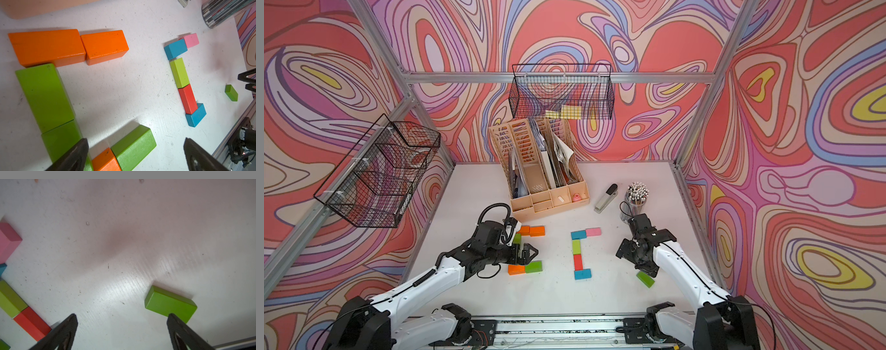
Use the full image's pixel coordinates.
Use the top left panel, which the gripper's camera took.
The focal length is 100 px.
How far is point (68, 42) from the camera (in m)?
0.110
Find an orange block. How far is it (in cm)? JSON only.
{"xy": [106, 165], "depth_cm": 11.7}
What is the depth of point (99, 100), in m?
0.146
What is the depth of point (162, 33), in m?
0.223
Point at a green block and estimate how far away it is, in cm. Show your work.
Pixel: (133, 148)
Edges: (117, 162), (152, 135)
Apparent size = sqrt((152 - 117)^2 + (162 - 135)^2) = 44 px
Physical size ≈ 5.9 cm
Distance from the camera = focal length * physical size / apparent size = 100 * 5.9 / 44 = 13.4 cm
